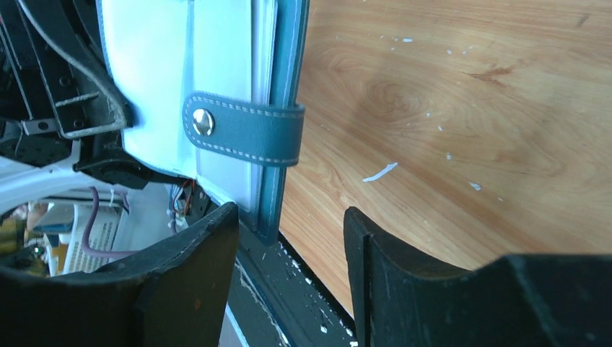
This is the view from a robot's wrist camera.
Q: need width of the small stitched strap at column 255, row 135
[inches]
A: 0.9 in
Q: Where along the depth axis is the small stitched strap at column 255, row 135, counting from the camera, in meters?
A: 0.117 m
